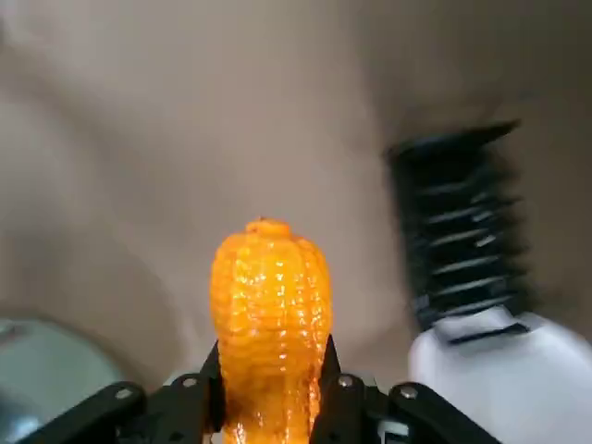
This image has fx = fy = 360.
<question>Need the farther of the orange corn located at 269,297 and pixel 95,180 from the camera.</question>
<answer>pixel 95,180</answer>
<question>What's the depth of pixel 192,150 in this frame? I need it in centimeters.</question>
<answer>~42 centimeters</answer>
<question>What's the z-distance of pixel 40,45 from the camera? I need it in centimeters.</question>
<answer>~39 centimeters</answer>
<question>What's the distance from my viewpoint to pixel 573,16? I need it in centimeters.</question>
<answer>~45 centimeters</answer>
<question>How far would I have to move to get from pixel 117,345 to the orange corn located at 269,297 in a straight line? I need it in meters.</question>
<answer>~0.39 meters</answer>
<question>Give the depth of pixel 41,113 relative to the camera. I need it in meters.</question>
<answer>~0.40 meters</answer>
